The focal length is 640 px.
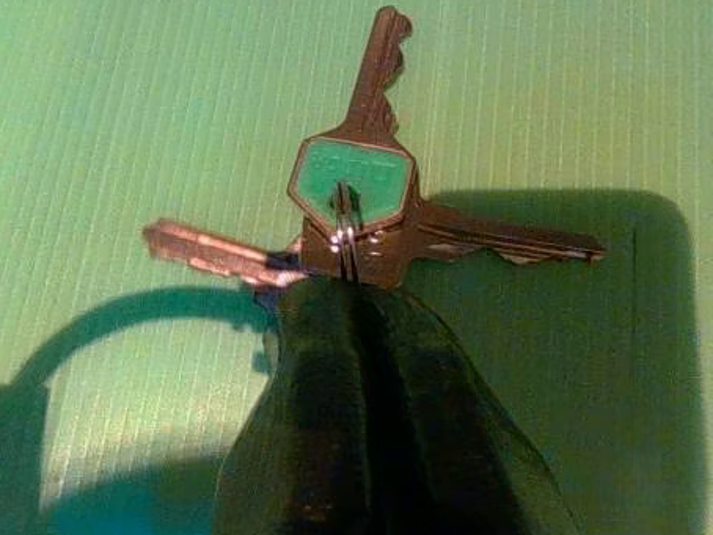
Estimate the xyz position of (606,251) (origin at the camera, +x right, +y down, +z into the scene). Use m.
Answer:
(0.043, -0.003, 0.114)

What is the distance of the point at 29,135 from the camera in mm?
127

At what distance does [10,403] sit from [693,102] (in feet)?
0.452

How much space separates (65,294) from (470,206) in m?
0.077

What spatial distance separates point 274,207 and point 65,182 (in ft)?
0.144

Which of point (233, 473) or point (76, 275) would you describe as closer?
point (233, 473)

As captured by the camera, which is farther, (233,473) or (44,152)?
(44,152)

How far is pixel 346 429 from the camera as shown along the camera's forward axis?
6.4 centimetres

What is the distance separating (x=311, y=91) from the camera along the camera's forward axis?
0.406 ft

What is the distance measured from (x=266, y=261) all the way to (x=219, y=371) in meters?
0.021

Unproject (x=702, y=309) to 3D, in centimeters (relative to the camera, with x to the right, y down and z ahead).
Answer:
(5.8, 0.7, 11.1)

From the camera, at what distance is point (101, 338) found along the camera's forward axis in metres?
0.114

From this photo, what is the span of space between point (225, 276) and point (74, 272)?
0.099 ft

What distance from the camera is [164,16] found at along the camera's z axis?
0.132 metres

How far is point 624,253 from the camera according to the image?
4.50 inches

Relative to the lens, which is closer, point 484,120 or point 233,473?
point 233,473

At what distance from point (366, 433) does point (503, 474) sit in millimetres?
14

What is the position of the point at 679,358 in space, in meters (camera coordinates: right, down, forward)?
(0.053, 0.015, 0.109)

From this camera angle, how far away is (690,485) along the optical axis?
0.336 ft

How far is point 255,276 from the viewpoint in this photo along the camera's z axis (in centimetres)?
11.2

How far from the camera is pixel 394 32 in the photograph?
127 mm
